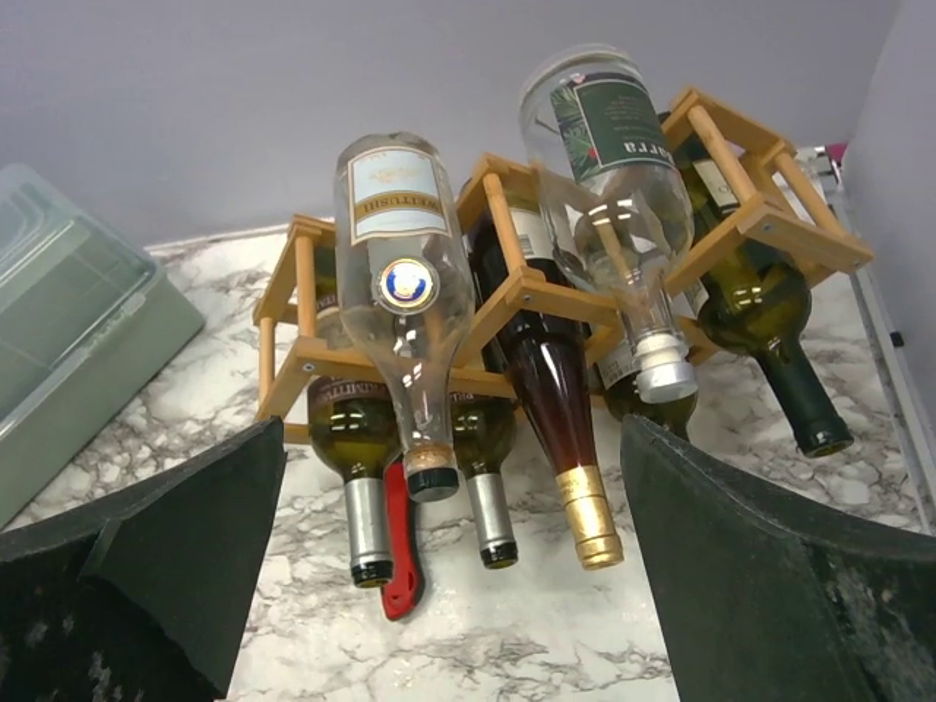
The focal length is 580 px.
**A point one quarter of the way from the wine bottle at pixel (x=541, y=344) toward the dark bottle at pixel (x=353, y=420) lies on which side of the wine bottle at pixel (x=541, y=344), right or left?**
Left.

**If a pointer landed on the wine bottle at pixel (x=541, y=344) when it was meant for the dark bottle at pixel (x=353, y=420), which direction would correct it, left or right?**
Left.

